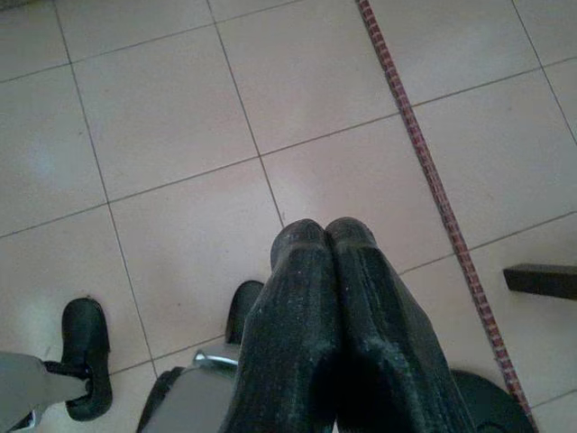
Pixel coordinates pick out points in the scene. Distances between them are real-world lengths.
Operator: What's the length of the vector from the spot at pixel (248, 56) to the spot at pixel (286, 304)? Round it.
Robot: roughly 29 in
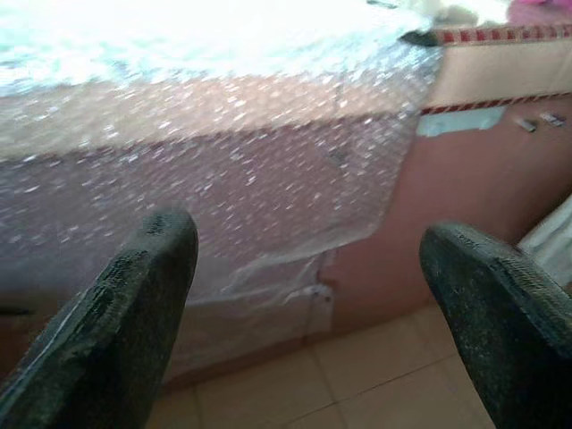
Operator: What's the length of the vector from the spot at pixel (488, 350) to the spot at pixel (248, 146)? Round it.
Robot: roughly 10 in
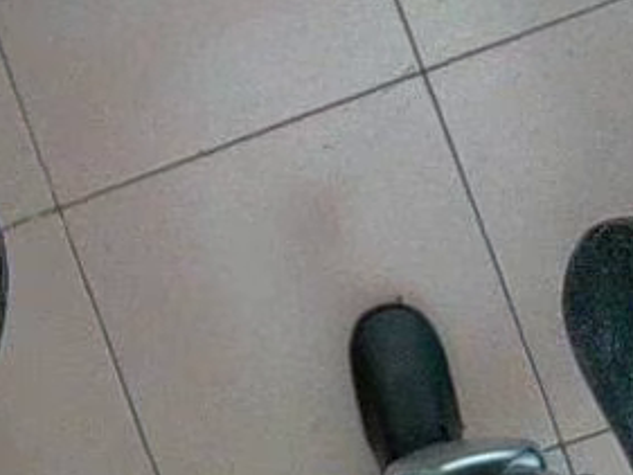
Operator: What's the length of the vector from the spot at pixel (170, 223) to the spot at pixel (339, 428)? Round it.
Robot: roughly 8 in
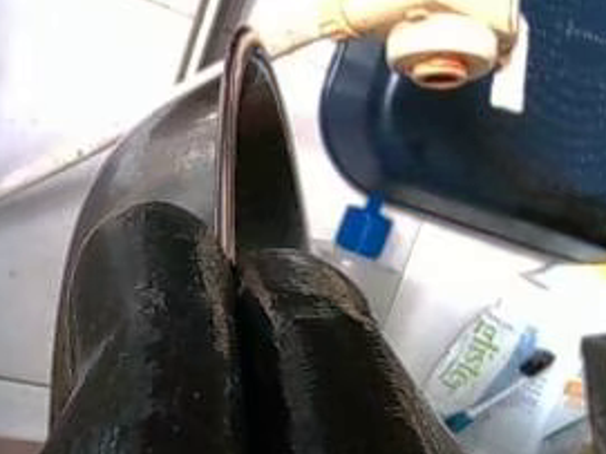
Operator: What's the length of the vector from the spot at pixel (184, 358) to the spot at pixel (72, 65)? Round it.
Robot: roughly 18 in
